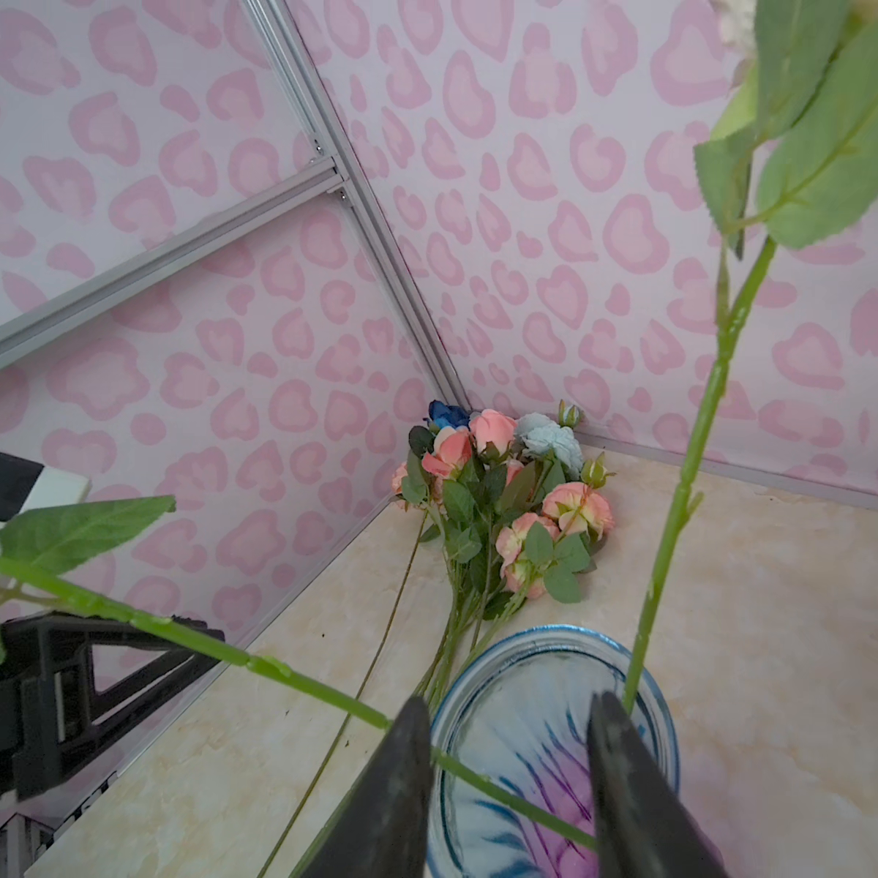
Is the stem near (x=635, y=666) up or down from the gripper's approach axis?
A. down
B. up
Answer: A.
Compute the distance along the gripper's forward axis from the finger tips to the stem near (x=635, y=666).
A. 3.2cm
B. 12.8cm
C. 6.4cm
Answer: C.
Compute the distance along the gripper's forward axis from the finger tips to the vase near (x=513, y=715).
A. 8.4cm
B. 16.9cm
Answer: A.
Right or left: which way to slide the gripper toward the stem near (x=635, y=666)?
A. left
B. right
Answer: B.
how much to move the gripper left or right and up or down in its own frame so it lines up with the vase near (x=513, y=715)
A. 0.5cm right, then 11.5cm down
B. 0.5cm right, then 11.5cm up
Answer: A.
